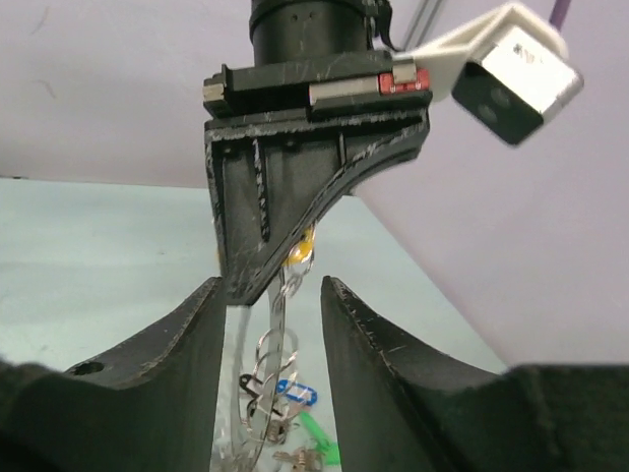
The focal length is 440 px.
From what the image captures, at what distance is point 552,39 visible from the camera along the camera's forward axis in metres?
0.182

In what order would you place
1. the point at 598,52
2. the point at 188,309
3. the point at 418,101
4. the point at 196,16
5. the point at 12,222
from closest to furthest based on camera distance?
the point at 188,309 < the point at 418,101 < the point at 12,222 < the point at 598,52 < the point at 196,16

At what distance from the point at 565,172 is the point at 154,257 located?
57.7 centimetres

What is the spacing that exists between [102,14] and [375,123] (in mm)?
578

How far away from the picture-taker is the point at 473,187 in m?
0.749

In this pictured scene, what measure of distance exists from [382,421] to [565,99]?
0.560 ft

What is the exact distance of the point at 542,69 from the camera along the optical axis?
185 millimetres

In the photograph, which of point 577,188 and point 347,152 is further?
point 577,188

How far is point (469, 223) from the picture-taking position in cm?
75.3

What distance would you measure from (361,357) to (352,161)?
0.122 m

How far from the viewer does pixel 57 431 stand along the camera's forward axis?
0.127ft

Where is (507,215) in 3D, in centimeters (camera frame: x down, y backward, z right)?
(-3.2, -69.9, 29.5)

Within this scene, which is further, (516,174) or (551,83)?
(516,174)

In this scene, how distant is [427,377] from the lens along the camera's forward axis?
0.222ft

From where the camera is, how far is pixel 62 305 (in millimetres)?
472

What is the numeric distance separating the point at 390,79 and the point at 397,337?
4.76 inches

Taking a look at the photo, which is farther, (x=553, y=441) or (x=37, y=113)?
(x=37, y=113)

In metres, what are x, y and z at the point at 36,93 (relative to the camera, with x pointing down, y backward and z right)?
(-0.214, -0.613, -0.416)

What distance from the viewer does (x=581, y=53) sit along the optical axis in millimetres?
614

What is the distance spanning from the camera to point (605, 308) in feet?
1.933

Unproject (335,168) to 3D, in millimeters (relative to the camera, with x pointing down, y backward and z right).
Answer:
(-31, -202, 9)

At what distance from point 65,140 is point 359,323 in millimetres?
733

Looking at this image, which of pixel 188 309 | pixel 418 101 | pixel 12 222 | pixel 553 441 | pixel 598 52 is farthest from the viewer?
pixel 598 52
